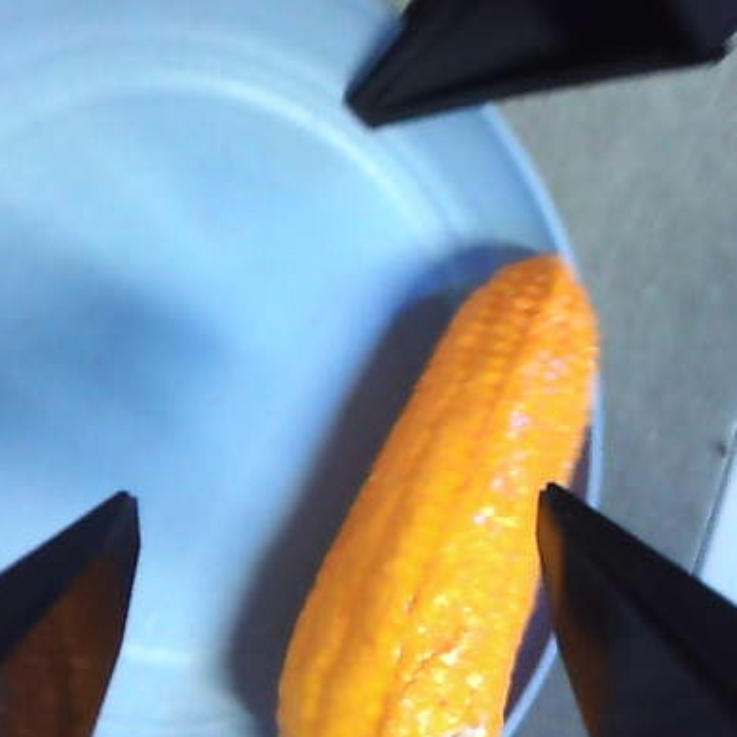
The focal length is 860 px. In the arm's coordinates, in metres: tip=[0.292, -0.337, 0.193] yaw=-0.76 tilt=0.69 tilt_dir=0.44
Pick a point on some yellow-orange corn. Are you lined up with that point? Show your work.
Yellow-orange corn: pixel (405, 644)
Where the gripper would land if lowered straight down: (228, 528)
Error right in the picture ≈ 0.034 m
Error up in the picture ≈ -0.026 m
Picture right, in the arm's axes = (cos(yaw), sin(yaw)) = (cos(-0.76), sin(-0.76)) = (0.725, -0.689)
Picture up, in the arm's axes = (-sin(yaw), cos(yaw)) = (0.689, 0.725)
Move = error right × picture right + error up × picture up = 0.034 × (0.725, -0.689) + (-0.026) × (0.689, 0.725) = (0.007, -0.042) m
Goal = tip + move = (0.292, -0.337) + (0.007, -0.042) = (0.299, -0.379) m
Length of the move = √(0.007² + (-0.042)²) = 0.043 m
Lined up (within 0.02 m)? 0.043 ≥ 0.02, so no
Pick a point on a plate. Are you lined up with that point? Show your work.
Plate: pixel (71, 238)
Where the gripper would land if lowered straight down: (228, 528)
Error right in the picture ≈ -0.044 m
Error up in the picture ≈ 0.069 m
Picture right, in the arm's axes = (cos(yaw), sin(yaw)) = (cos(-0.76), sin(-0.76)) = (0.725, -0.689)
Picture up, in the arm's axes = (-sin(yaw), cos(yaw)) = (0.689, 0.725)
Move = error right × picture right + error up × picture up = -0.044 × (0.725, -0.689) + 0.069 × (0.689, 0.725) = (0.016, 0.080) m
Goal = tip + move = (0.292, -0.337) + (0.016, 0.080) = (0.308, -0.257) m
Length of the move = √(0.016² + 0.080²) = 0.082 m
Lined up (within 0.02 m)? 0.082 ≥ 0.02, so no
